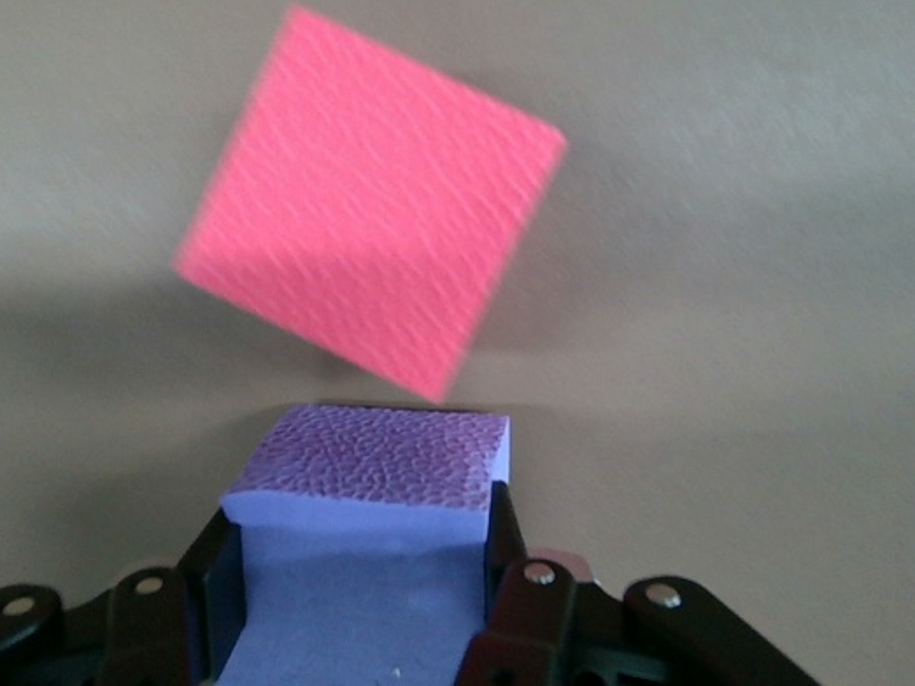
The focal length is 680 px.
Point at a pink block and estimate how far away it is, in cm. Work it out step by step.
Pixel: (375, 190)
Opposite edges: (234, 139), (504, 269)
Span in pixels = sqrt((504 - 234)**2 + (269 - 139)**2) = 300 px
True span ~ 6.1 cm
Distance from the camera = focal length * true span / span in pixels = 680 * 6.1 / 300 = 13.8 cm
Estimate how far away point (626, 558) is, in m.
0.198
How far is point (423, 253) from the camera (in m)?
0.136
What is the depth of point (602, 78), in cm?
19.2
